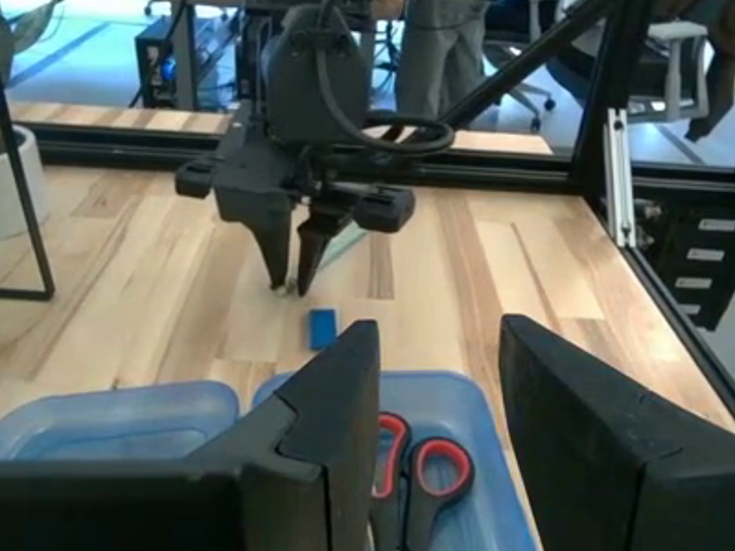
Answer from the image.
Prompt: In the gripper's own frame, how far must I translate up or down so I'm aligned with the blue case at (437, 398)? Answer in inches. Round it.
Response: 7 in down.

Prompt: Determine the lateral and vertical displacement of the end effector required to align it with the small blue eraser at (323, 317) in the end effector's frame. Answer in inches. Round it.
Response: 2 in left and 6 in down.

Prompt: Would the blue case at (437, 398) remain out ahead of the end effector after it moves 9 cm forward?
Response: Yes.

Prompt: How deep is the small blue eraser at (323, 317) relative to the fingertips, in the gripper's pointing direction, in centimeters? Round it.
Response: 31 cm.

